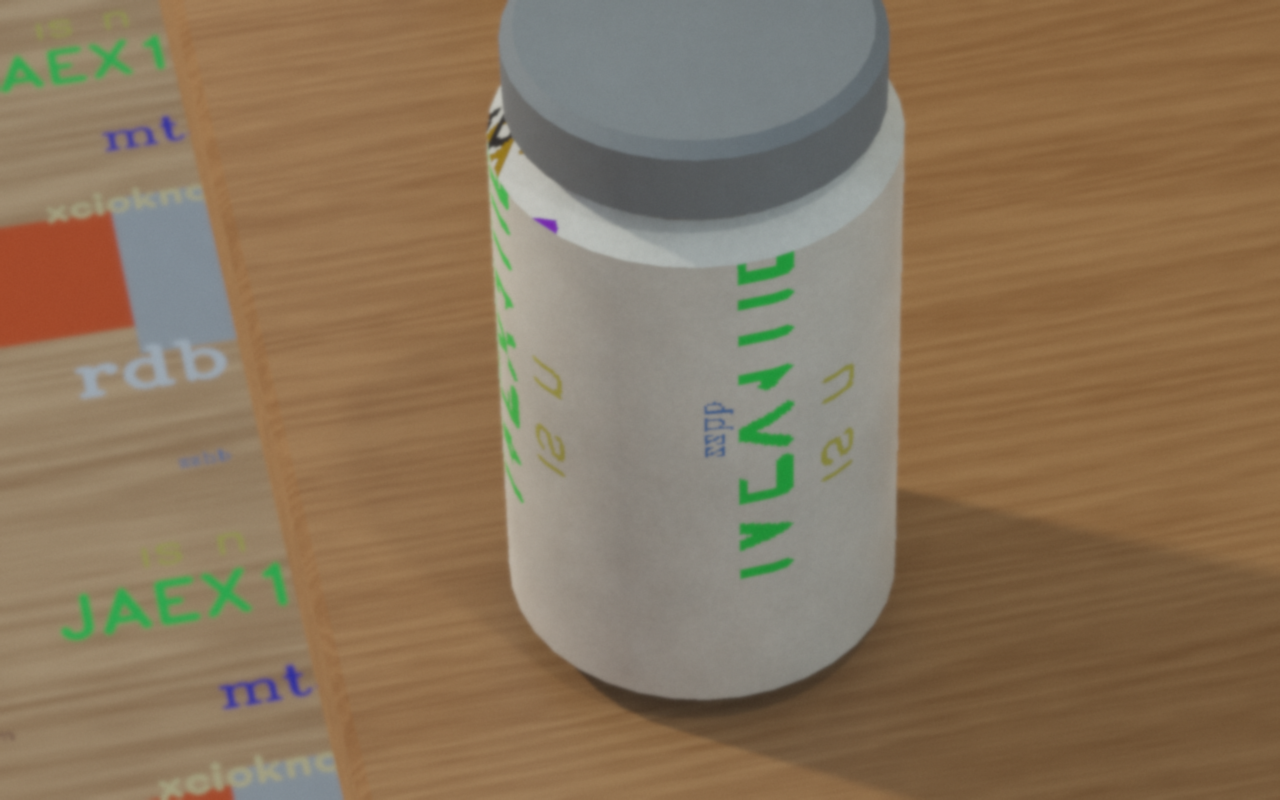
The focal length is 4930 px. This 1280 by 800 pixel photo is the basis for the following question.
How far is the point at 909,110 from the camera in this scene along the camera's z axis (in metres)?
0.874

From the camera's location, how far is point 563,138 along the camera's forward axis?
2.289 feet

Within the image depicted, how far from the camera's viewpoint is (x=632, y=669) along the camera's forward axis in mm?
762

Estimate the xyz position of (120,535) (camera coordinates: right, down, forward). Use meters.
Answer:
(-0.208, 0.054, 1.970)

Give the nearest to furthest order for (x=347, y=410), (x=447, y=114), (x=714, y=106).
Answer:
(x=714, y=106) → (x=347, y=410) → (x=447, y=114)

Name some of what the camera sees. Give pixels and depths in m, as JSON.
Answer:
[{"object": "jar", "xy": [698, 332], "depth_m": 0.710}]

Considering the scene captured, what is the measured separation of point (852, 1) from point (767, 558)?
8.8cm

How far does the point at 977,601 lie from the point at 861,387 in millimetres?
66

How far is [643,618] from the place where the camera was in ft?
2.471

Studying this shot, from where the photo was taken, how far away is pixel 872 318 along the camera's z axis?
2.387ft

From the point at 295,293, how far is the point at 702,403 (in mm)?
141

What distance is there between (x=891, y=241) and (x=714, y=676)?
79 mm

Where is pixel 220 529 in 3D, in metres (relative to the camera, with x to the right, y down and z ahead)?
(-0.168, 0.052, 1.971)

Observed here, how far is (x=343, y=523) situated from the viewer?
2.630ft

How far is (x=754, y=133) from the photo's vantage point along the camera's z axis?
2.271ft

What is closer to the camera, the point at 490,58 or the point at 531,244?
the point at 531,244

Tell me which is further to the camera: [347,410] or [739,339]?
[347,410]

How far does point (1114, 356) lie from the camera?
0.827m
